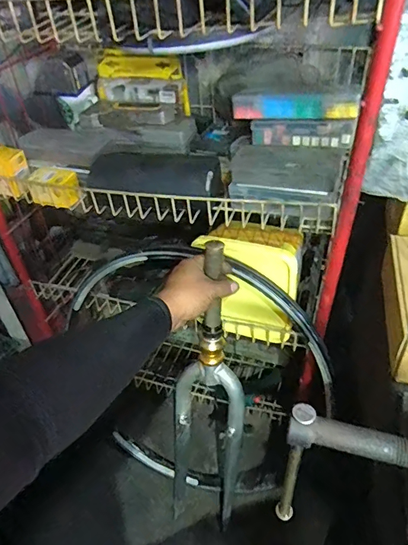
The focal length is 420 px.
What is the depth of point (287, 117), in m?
0.652
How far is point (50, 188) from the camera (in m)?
0.719
